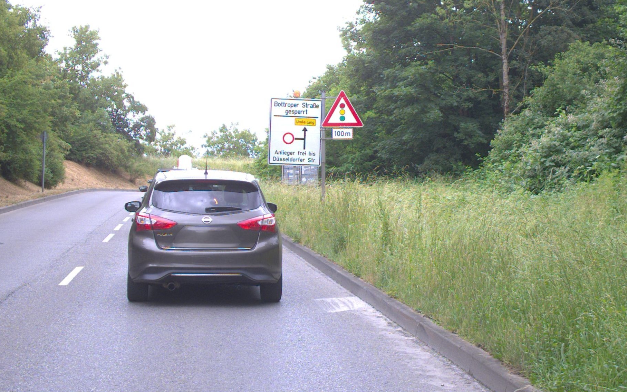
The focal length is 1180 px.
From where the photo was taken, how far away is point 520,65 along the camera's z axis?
42.7 metres

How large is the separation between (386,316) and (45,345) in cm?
388

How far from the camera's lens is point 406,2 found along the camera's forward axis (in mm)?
43245

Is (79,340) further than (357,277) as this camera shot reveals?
No

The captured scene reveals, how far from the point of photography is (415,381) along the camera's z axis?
28.9 ft

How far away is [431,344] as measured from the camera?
10529 millimetres

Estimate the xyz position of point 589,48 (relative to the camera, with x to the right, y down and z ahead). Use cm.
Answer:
(865, -459, 3699)

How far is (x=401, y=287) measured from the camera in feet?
43.0

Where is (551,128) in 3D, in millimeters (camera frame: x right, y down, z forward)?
(7134, -2003, 35421)

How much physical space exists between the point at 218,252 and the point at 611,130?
17.0 meters

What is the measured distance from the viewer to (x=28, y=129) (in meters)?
45.7

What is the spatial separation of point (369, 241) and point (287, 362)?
21.4 ft

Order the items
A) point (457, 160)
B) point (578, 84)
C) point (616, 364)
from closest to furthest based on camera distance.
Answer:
point (616, 364) → point (578, 84) → point (457, 160)

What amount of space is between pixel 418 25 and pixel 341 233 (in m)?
28.9

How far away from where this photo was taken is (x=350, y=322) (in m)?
12.1

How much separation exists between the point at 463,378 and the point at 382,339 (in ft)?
6.45

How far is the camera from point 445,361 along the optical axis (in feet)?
31.9

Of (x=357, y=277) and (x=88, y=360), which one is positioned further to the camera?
(x=357, y=277)

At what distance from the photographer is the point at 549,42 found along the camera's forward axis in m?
43.1

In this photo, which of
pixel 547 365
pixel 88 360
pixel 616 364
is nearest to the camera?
pixel 616 364

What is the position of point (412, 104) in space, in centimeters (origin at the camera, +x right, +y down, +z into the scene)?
(357, -329, 4278)

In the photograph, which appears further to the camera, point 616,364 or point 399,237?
point 399,237

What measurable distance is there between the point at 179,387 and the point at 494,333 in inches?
101
